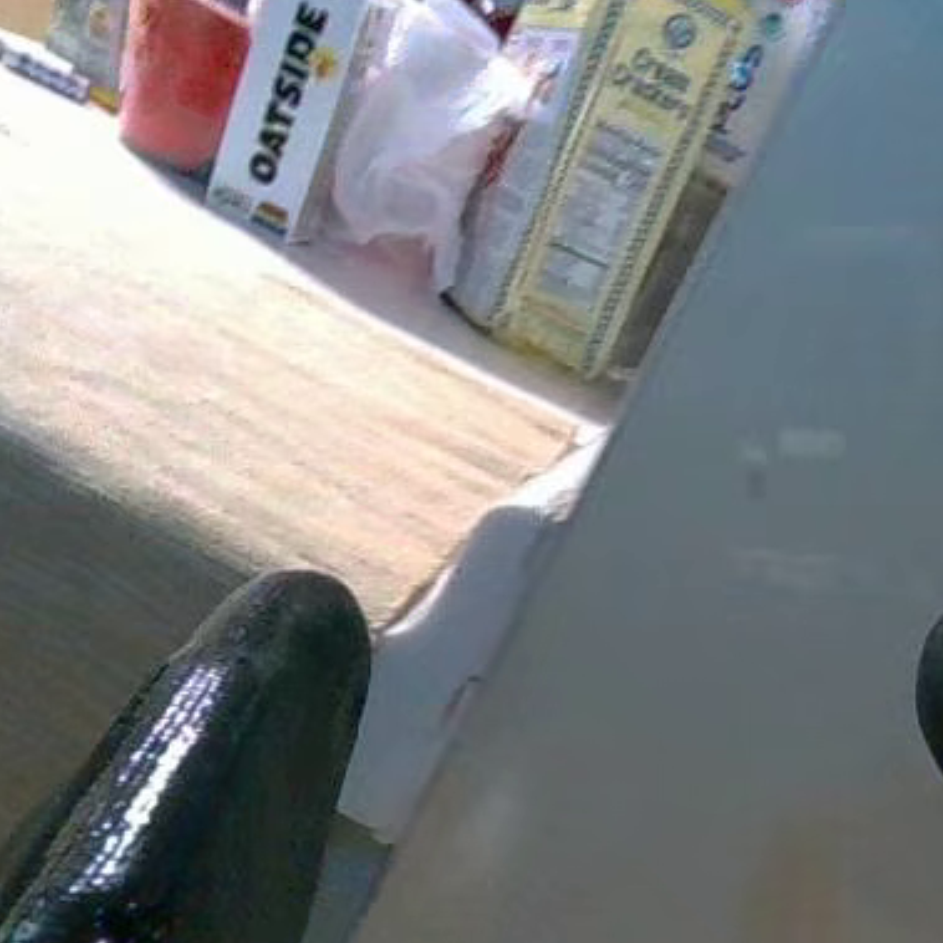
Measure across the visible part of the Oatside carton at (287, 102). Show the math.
Physical size ≈ 5.3 cm
Opposite edges: (238, 86), (344, 122)
Size in pixels = sqrt((344 - 238)^2 + (122 - 86)^2) = 112 px
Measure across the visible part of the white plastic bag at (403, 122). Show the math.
Physical size ≈ 6.5 cm
Opposite edges: (358, 104), (487, 157)
Size in pixels = sqrt((487 - 358)^2 + (157 - 104)^2) = 139 px
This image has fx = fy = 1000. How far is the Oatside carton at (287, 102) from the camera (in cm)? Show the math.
Depth = focal length * physical size / size in pixels = 1000 * 5.3 / 112 = 47.3 cm
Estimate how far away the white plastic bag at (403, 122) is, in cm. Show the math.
Depth = focal length * physical size / size in pixels = 1000 * 6.5 / 139 = 46.8 cm
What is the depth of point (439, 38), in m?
0.461
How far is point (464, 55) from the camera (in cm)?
46.5
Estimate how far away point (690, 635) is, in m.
0.167
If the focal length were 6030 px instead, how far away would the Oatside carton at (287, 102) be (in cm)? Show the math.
Depth = focal length * physical size / size in pixels = 6030 * 5.3 / 112 = 285.3 cm
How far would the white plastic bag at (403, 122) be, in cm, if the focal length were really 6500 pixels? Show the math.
Depth = focal length * physical size / size in pixels = 6500 * 6.5 / 139 = 304.0 cm
